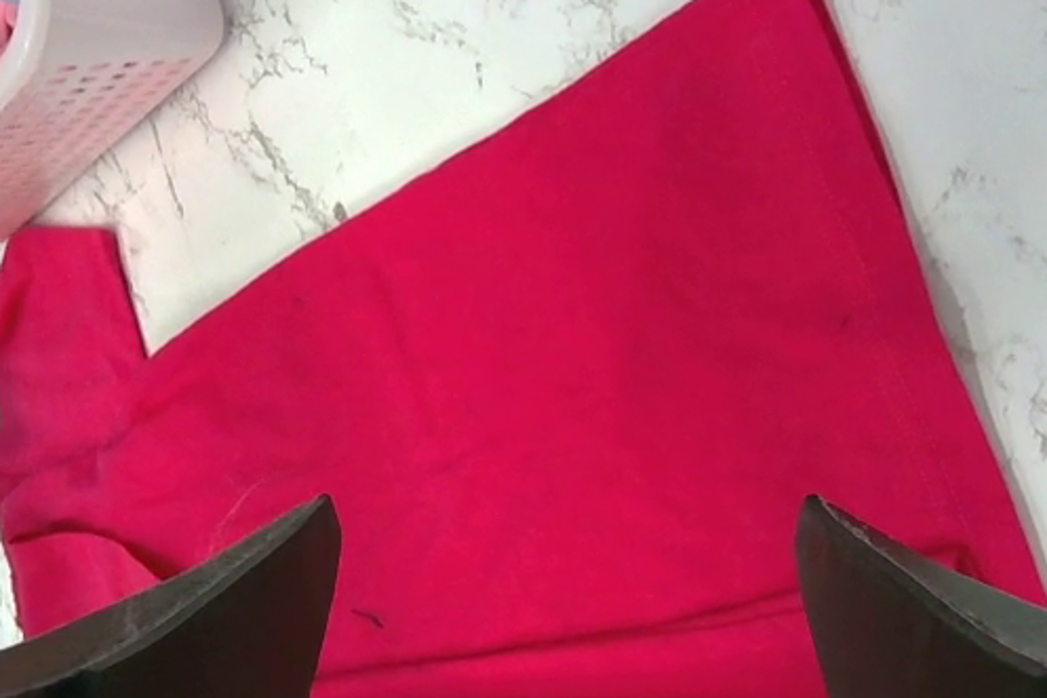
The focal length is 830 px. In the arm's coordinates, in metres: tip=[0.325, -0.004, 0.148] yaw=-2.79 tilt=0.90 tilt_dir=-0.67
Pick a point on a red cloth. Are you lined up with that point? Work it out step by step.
Red cloth: pixel (571, 374)
Going straight down, the gripper lands at: (801, 425)
Offset right in the picture ≈ -0.086 m
Offset up in the picture ≈ 0.012 m
Picture right, in the arm's axes = (cos(yaw), sin(yaw)) = (cos(-2.79), sin(-2.79)) = (-0.939, -0.344)
Picture up, in the arm's axes = (-sin(yaw), cos(yaw)) = (0.344, -0.939)
Move = offset right × picture right + offset up × picture up = -0.086 × (-0.939, -0.344) + 0.012 × (0.344, -0.939) = (0.085, 0.018) m
Goal = tip + move = (0.325, -0.004) + (0.085, 0.018) = (0.410, 0.014) m
Length of the move = √(0.085² + 0.018²) = 0.087 m
Lined up (within 0.02 m)? 0.087 ≥ 0.02, so no
